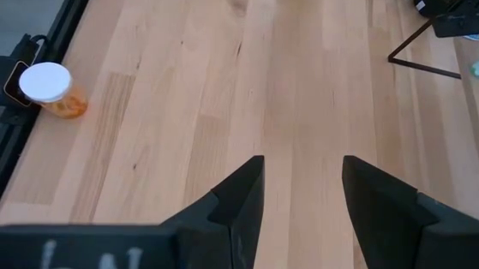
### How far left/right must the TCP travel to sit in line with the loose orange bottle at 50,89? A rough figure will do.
left 25 centimeters

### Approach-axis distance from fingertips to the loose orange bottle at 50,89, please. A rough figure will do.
approx. 19 centimeters

